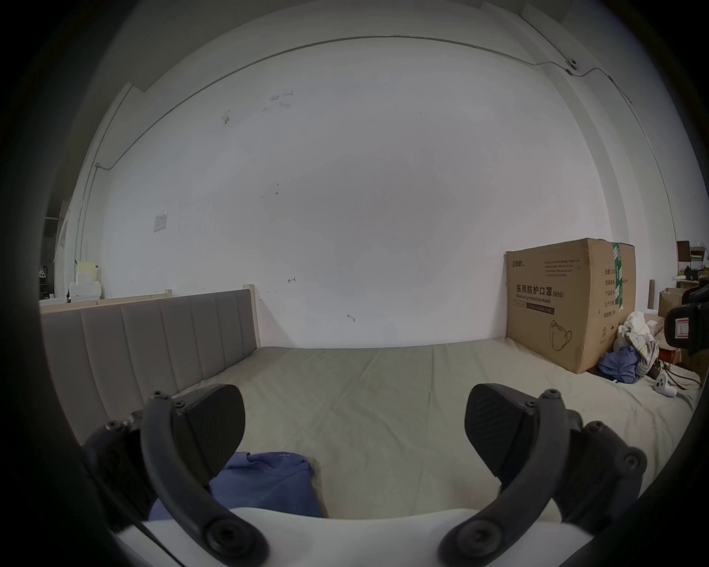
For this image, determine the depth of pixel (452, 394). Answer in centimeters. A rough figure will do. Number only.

56

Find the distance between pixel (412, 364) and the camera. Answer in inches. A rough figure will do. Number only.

33

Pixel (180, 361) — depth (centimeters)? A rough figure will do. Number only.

58

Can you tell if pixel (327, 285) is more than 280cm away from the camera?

Nope

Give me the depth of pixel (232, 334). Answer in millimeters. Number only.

929

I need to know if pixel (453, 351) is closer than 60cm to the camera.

Nope

